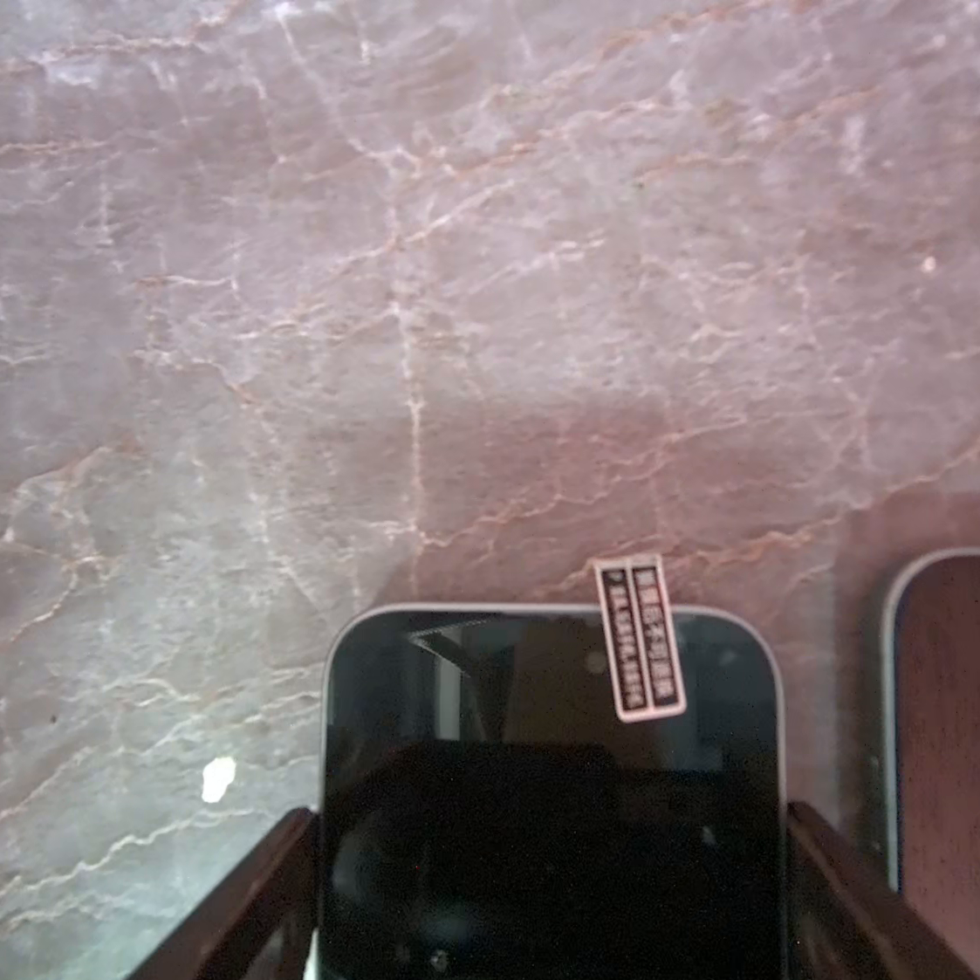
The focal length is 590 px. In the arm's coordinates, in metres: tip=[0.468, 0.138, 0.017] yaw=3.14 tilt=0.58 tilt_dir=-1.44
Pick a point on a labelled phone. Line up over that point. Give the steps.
Labelled phone: at (558, 860)
Where the gripper would land: (532, 845)
Error right in the picture ≈ 0.004 m
Error up in the picture ≈ 0.001 m
Picture right, in the arm's axes = (cos(yaw), sin(yaw)) = (cos(3.14), sin(3.14)) = (-1.000, 0.002)
Picture up, in the arm's axes = (-sin(yaw), cos(yaw)) = (-0.002, -1.000)
Move = error right × picture right + error up × picture up = 0.004 × (-1.000, 0.002) + 0.001 × (-0.002, -1.000) = (-0.004, -0.001) m
New position = tip + move = (0.468, 0.138) + (-0.004, -0.001) = (0.464, 0.137) m
Length of the move = √((-0.004)² + (-0.001)²) = 0.004 m
Already lined up (within 0.02 m)? 0.004 < 0.02, so yes
